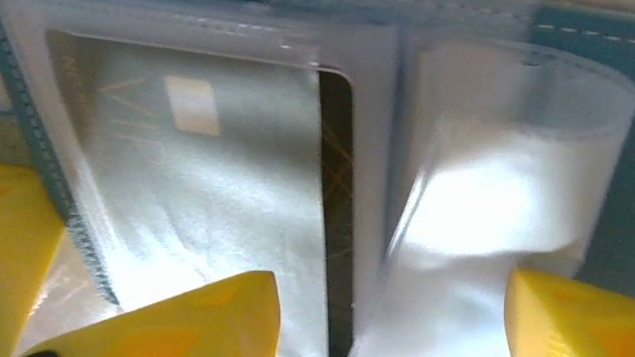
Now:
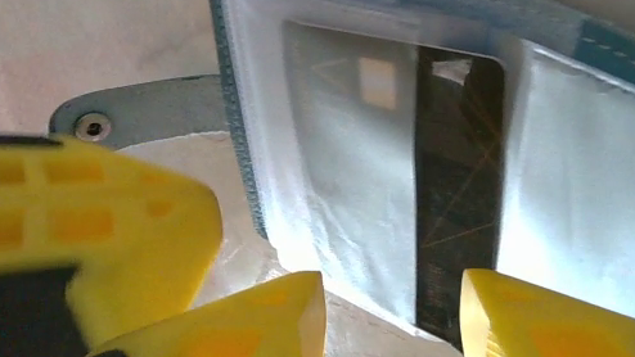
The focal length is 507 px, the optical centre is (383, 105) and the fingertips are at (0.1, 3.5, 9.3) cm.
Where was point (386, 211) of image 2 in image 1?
[284, 257]
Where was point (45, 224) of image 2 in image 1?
out of view
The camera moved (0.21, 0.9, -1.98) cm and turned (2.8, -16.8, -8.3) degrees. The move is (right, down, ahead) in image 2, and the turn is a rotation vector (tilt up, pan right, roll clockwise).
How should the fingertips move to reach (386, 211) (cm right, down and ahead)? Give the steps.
In image 1: (284, 257)
Lens distortion: small
With the camera's turn undone = (284, 257) rotated by (-2.8, 16.8, 8.3) degrees = (411, 276)
Parallax in y = 276 - 211 = 65 px
Pixels from centre = 276 - 105 = 171 px
Depth = (focal length * move down - pixels from centre * move ahead) / parallax = (507 * 0.9 - 171 * (-1.98)) / 65 = (456.3 - (-338.58)) / 65 = 794.88 / 65 = 12.2 cm
Right of the camera = (x - centre x) * depth / focal length = (386 - 383) * 12.2 / 507 = 0.1 cm
Down from the camera = (y - centre y) * depth / focal length = (211 - 105) * 12.2 / 507 = 2.6 cm
Offset = (right, down, depth) - fingertips = (0.1, 2.6, 12.2) - (0.1, 3.5, 9.3) = (0.0, -0.9, 2.9) cm
Between the fingers? no
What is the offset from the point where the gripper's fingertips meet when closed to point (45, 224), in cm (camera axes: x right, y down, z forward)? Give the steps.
In image 1: out of view, so can't triangulate
Depth ≈ 8.7 cm
Right of the camera = (x - centre x) * depth / focal length = (45 - 383) * 8.7 / 507 = -5.8 cm
Down from the camera = (y - centre y) * depth / focal length = (224 - 105) * 8.7 / 507 = 2.0 cm
Offset = (right, down, depth) - fingertips = (-5.8, 2.0, 8.7) - (0.1, 3.5, 9.3) = (-5.9, -1.5, -0.6) cm
Between the fingers? no
